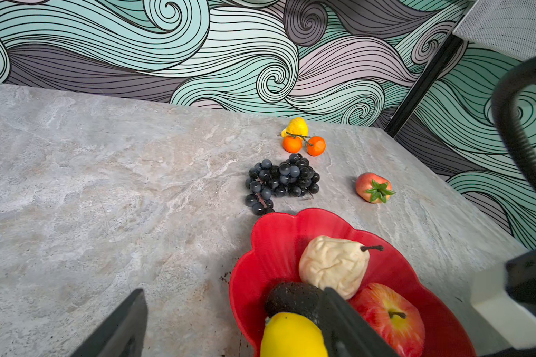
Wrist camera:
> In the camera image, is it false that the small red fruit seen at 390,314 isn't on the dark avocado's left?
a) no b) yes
a) no
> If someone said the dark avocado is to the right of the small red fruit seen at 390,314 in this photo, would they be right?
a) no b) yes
a) no
